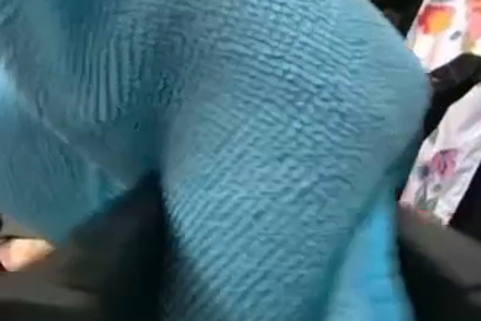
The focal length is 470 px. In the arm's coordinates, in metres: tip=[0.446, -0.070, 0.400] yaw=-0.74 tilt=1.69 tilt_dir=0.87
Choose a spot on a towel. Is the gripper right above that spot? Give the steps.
Towel: pixel (190, 57)
Going straight down, the gripper lands at: (255, 200)
Error right in the picture ≈ -0.023 m
Error up in the picture ≈ -0.002 m
Picture right, in the arm's axes = (cos(yaw), sin(yaw)) = (cos(-0.74), sin(-0.74)) = (0.738, -0.674)
Picture up, in the arm's axes = (-sin(yaw), cos(yaw)) = (0.674, 0.738)
Move = error right * picture right + error up * picture up = -0.023 * (0.738, -0.674) + (-0.002) * (0.674, 0.738) = (-0.018, 0.014) m
Goal = tip + move = (0.446, -0.070) + (-0.018, 0.014) = (0.428, -0.056) m
Distance to move = sqrt((-0.018)^2 + 0.014^2) = 0.023 m
Lined up (within 0.02 m)? 0.023 >= 0.02, so no
